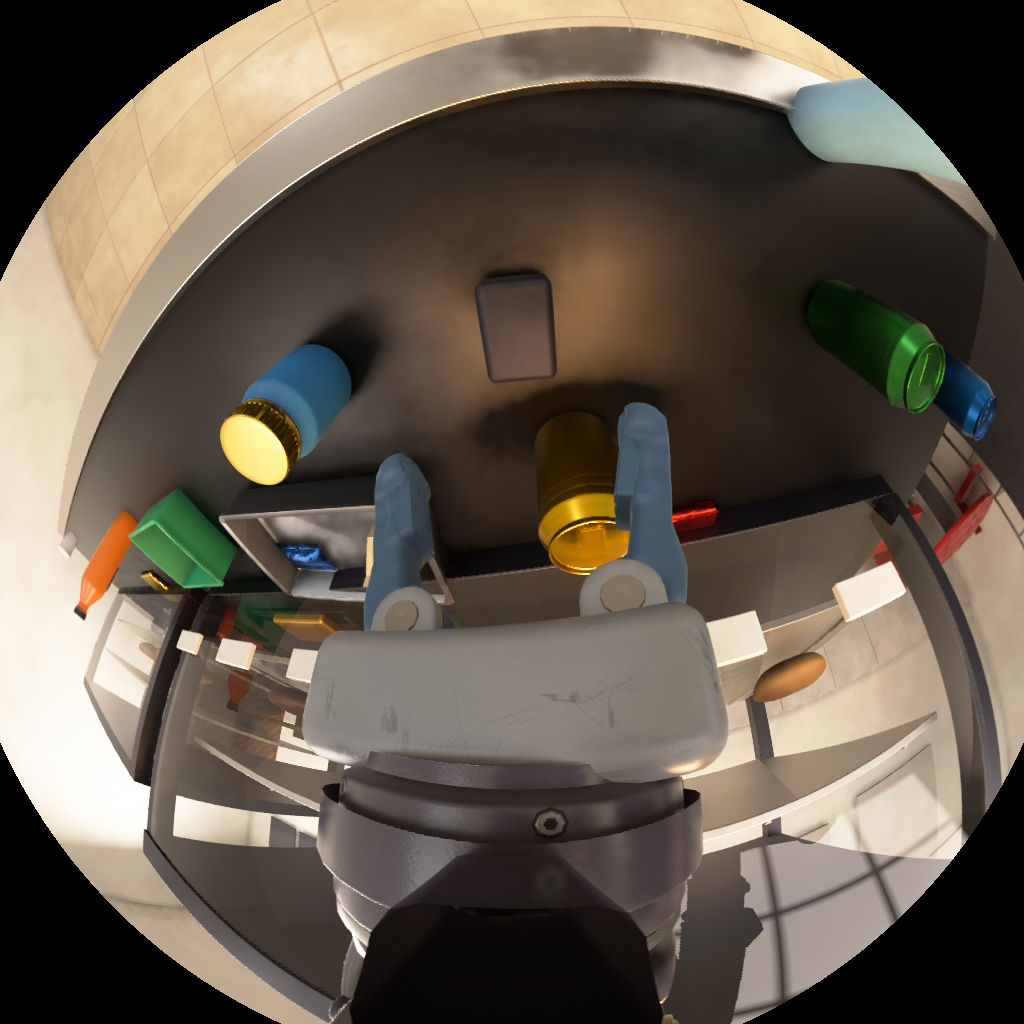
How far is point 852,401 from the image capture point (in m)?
0.217

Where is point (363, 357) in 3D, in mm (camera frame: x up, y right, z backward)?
(120, -116, -227)

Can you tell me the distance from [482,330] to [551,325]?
4.4 centimetres

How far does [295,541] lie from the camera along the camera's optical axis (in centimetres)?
39.8

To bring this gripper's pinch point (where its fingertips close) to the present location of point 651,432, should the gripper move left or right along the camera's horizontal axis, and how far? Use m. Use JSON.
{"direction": "right", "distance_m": 0.040}

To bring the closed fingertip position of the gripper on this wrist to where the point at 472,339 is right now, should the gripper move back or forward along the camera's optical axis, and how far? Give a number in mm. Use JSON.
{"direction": "forward", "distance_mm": 100}

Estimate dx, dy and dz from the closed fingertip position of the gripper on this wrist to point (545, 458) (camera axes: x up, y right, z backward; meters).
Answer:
(0.015, 0.022, -0.112)

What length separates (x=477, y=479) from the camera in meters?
0.321

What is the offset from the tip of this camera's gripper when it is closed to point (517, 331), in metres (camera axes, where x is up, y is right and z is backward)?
(0.090, 0.002, -0.070)

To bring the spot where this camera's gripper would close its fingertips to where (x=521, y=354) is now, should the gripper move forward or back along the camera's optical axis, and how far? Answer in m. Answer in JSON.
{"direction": "forward", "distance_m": 0.082}

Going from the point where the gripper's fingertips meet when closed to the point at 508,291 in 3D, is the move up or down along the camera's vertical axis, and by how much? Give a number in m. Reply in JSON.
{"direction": "up", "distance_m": 0.109}

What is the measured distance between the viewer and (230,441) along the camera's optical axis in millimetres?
161

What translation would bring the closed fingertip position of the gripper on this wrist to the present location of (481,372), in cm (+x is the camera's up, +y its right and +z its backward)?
(8.3, -2.5, -12.0)

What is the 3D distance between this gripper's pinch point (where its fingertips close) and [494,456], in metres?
0.182

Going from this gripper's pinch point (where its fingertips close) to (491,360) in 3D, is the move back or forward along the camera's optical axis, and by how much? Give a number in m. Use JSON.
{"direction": "forward", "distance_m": 0.086}

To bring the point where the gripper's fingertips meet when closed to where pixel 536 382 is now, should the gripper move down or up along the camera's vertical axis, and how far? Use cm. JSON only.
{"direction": "up", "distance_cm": 7.7}

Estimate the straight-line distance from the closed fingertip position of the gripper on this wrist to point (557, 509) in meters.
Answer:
0.081

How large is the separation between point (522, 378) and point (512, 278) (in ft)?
0.225

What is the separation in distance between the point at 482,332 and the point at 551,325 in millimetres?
44

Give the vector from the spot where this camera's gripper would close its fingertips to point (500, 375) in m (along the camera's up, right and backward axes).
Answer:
(0.069, -0.009, -0.093)
